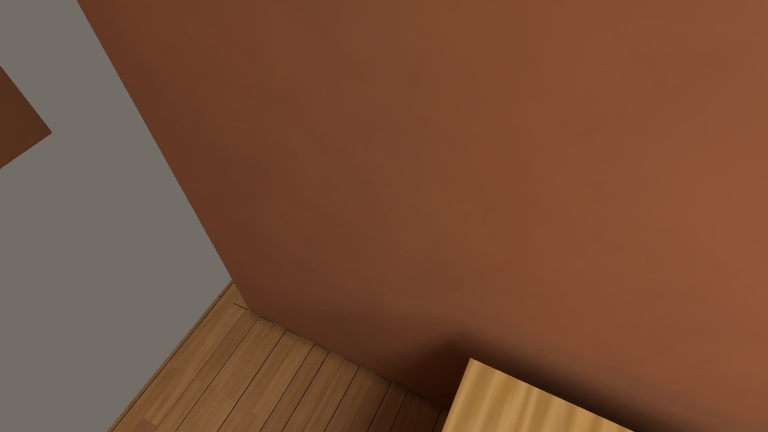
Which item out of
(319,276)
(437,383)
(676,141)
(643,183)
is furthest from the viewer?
(437,383)

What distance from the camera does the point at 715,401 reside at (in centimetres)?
98.5

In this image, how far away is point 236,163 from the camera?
1.204 metres

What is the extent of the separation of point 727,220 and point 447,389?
1266mm

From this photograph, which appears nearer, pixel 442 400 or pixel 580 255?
pixel 580 255

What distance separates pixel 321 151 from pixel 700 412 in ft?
3.522

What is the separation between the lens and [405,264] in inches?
46.33

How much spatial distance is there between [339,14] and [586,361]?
984 mm

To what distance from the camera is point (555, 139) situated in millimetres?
693

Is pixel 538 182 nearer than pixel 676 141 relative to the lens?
No

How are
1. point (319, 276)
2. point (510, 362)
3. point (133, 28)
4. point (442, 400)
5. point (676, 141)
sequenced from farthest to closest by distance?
point (442, 400) > point (319, 276) > point (510, 362) > point (133, 28) > point (676, 141)

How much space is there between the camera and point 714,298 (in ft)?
2.544

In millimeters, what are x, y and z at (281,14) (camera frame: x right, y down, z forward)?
(-177, -348, 765)

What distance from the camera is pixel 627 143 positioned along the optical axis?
643 millimetres

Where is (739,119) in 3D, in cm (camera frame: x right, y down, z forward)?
(44.3, -12.0, 55.2)

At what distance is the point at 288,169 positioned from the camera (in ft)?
3.631

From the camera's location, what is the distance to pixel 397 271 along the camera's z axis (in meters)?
1.224

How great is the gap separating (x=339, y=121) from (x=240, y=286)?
1.311 metres

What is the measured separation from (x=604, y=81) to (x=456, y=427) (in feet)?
2.619

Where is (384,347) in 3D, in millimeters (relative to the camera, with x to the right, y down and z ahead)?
(2, 502, 1692)

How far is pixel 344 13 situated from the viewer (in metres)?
0.705

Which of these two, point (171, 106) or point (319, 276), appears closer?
point (171, 106)

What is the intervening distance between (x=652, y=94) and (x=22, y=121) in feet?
11.824
